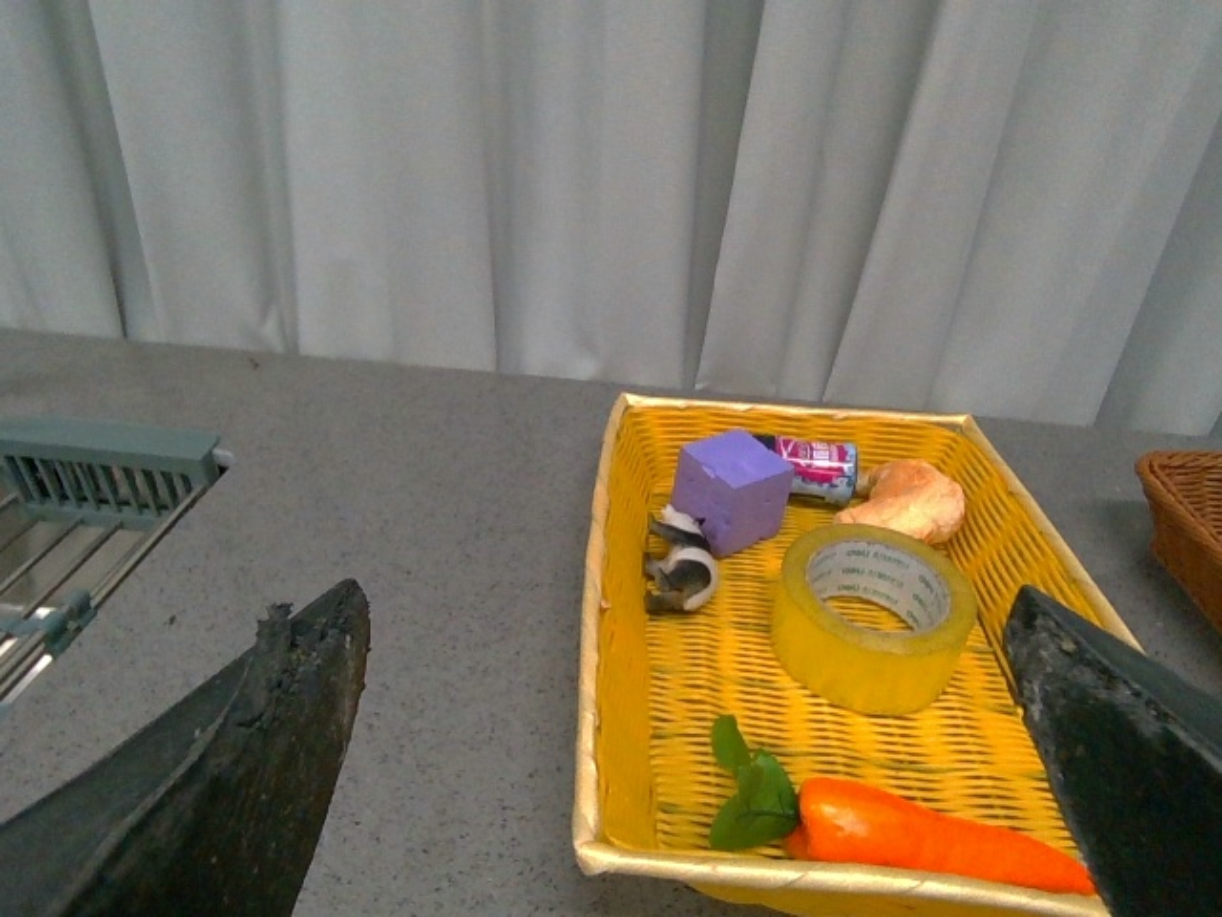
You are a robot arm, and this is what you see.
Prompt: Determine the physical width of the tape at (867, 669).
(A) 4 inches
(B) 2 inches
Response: A

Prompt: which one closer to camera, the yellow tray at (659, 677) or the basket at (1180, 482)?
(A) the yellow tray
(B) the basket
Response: A

